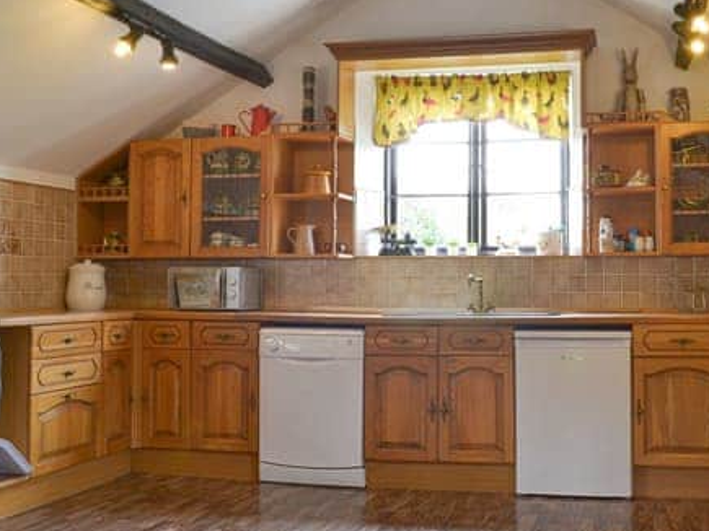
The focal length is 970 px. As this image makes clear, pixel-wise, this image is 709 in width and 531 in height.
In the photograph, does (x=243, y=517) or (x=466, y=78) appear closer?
(x=243, y=517)

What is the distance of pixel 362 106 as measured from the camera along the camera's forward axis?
5.96 m

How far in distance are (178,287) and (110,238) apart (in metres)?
0.77

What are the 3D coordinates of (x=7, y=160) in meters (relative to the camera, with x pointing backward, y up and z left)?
(-5.37, 0.57, 1.88)

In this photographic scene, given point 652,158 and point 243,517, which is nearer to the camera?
point 243,517

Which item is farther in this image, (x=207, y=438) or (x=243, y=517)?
(x=207, y=438)

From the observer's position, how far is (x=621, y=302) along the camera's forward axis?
18.0ft

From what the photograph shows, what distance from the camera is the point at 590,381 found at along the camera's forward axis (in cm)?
487

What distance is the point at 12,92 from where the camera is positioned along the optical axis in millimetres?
4792

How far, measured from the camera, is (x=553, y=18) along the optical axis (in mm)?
5628

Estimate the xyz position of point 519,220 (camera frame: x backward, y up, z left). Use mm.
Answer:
(-5921, 276, -1014)

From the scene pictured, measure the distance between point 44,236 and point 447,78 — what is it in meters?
2.58

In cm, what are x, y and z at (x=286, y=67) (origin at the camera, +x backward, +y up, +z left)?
(-614, 125, 43)

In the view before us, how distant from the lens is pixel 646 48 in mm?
5492

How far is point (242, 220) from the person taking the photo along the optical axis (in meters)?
5.91

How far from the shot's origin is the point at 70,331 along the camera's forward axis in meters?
5.05

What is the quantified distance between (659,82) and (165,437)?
3472 mm

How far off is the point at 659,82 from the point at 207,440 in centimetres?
328

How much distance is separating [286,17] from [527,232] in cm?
194

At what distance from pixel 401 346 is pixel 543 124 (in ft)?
5.39

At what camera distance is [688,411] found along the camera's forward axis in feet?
15.9
